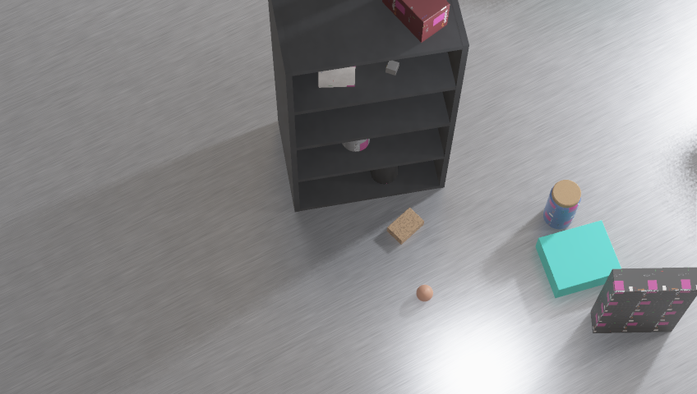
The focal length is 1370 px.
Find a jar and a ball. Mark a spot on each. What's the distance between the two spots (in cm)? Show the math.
Jar: at (562, 204), depth: about 316.2 cm
Ball: at (424, 293), depth: about 317.6 cm
Gap in the image plane: about 37.9 cm
Depth gap = 317.6 - 316.2 = 1.4 cm
Total distance = sqrt(gap in the image plane^2 + depth gap^2) = sqrt(37.9^2 + 1.4^2) = 37.9 cm
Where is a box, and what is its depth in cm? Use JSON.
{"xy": [643, 300], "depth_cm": 297.6}
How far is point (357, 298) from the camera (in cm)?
321.1
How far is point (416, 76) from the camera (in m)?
2.869
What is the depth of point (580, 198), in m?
3.188
